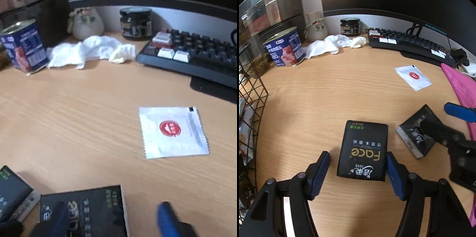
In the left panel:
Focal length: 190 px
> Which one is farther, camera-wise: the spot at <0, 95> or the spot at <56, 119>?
spot at <0, 95>
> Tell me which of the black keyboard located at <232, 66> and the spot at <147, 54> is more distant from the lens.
spot at <147, 54>
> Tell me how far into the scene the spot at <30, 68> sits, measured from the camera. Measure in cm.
31.1
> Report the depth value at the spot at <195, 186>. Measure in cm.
14.4
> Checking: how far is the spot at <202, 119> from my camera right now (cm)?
19.8
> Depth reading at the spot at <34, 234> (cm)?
7.3
